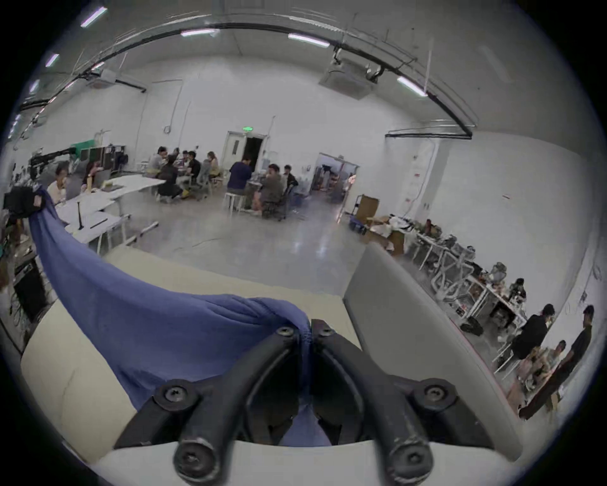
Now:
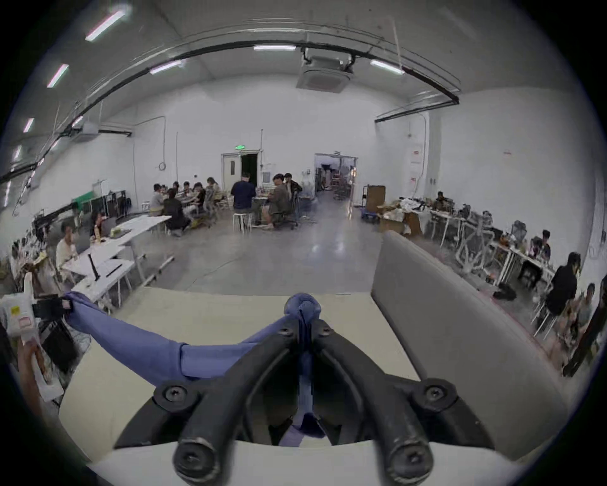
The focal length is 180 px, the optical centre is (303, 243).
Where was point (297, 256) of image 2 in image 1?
[279, 248]
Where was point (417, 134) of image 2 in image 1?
[423, 158]
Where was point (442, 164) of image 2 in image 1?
[440, 192]
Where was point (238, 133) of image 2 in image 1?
[249, 115]
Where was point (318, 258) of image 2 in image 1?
[299, 255]
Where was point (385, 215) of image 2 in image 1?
[372, 228]
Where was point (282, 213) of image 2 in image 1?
[273, 202]
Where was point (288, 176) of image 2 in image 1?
[288, 168]
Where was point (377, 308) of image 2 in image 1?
[346, 313]
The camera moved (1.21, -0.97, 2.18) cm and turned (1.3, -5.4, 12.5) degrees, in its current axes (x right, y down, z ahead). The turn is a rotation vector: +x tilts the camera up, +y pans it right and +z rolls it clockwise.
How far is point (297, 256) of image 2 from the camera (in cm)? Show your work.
In image 1: (279, 248)
Lens distortion: small
Corrected for the turn = (279, 248) rotated by (-1.3, 5.4, -12.5) degrees = (298, 255)
Disparity in x = 298 - 297 = 1 px, too small to triangulate
Depth by eye ≈ 298.4 cm
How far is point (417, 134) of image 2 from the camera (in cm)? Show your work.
In image 1: (423, 158)
Lens distortion: too large to triangulate
Depth by eye ≈ 554.0 cm
